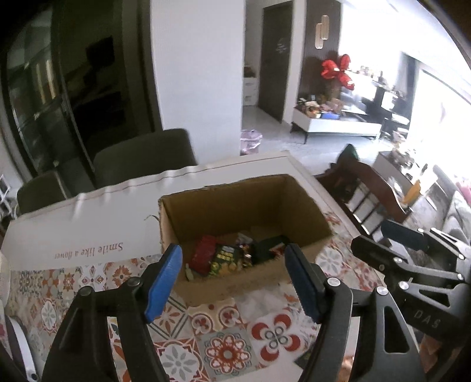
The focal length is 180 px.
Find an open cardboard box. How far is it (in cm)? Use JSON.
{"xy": [235, 211], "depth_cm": 34.4}
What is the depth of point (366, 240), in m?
0.109
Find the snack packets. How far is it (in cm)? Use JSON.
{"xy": [227, 259], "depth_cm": 31.4}
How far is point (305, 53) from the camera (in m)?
1.587
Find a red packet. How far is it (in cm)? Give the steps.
Pixel: (203, 254)
Edges: (196, 272), (213, 236)
Apparent span = sqrt((213 - 196)**2 + (272 - 236)**2) = 40 px
Actual span ~ 7.8 cm
Distance from the camera = focal length * actual span / apparent span = 180 * 7.8 / 40 = 35.1 cm
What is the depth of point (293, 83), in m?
2.012
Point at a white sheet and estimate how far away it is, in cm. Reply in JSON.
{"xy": [88, 223], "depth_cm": 40.4}
